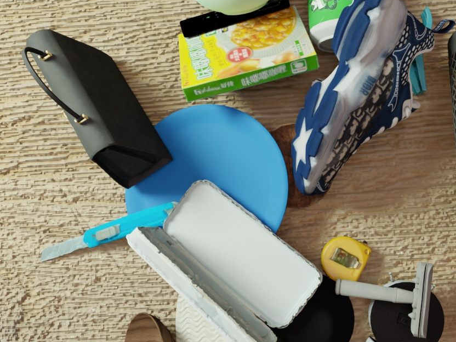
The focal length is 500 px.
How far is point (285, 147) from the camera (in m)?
0.66
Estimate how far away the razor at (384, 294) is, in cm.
62.4
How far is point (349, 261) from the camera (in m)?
0.65
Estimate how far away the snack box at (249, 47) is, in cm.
65.2
